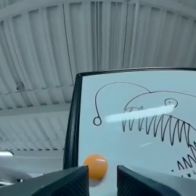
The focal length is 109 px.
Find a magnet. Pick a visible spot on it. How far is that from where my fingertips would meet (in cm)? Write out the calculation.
Where the fingertips would meet: at (107, 163), depth ≈ 11.0 cm
Magnet: at (95, 165), depth ≈ 12.1 cm
Forward = object depth - fingertip depth = 12.1 - 11.0 = 1.1 cm
Right of the fingertips ≈ -1.3 cm
Down from the fingertips ≈ 0.9 cm
Distance = sqrt(forward^2 + right^2 + down^2) = sqrt(1.1^2 + (-1.3)^2 + 0.9^2) = 1.9 cm
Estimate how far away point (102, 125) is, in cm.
17.6
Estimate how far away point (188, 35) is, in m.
1.16
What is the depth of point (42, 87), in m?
1.56
